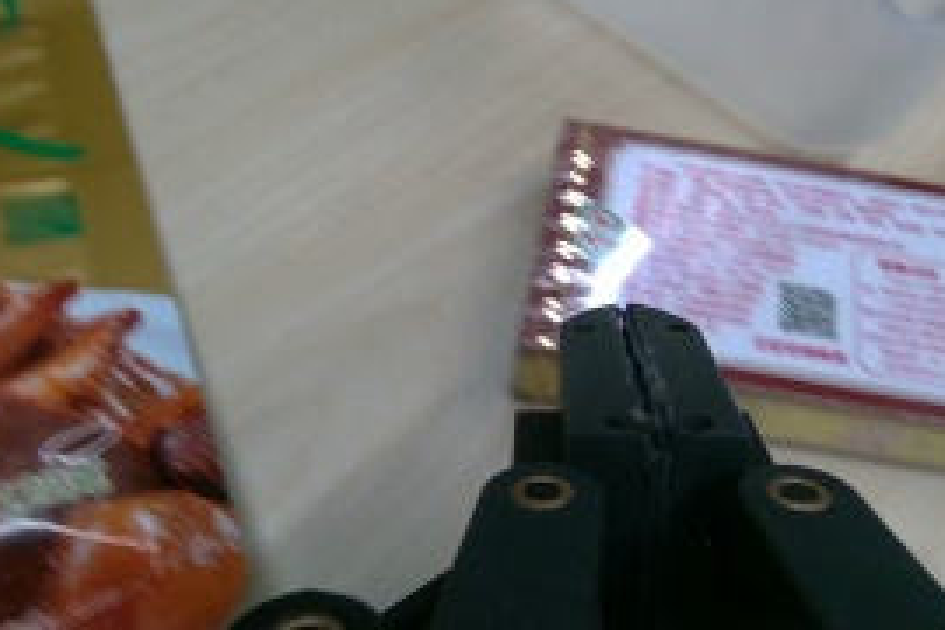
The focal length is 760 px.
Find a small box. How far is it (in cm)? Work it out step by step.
Location: (904, 306)
Edges: (830, 450), (876, 178)
Apparent size = sqrt((876 - 830)^2 + (450 - 178)^2) = 276 px
Real size: about 5.9 cm
Distance = focal length * real size / apparent size = 760 * 5.9 / 276 = 16.2 cm
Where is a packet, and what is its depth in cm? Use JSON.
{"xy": [29, 540], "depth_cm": 13.0}
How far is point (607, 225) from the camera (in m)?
0.15
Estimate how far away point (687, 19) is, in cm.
18.3
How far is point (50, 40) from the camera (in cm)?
19.6
